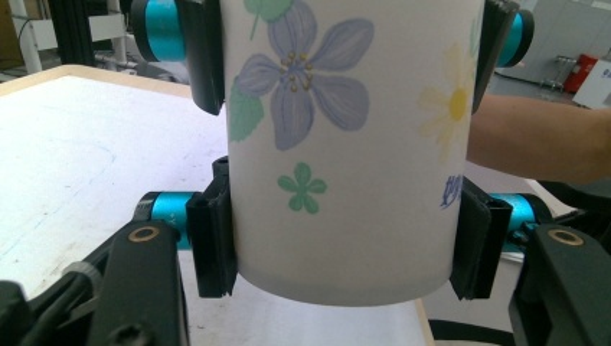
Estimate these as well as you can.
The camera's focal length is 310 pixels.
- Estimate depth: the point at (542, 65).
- 4.729 metres
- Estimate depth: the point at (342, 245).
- 0.069 metres
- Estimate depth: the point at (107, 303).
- 0.050 metres
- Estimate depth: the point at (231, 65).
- 0.070 metres
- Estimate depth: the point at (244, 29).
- 0.065 metres
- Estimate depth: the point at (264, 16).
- 0.061 metres
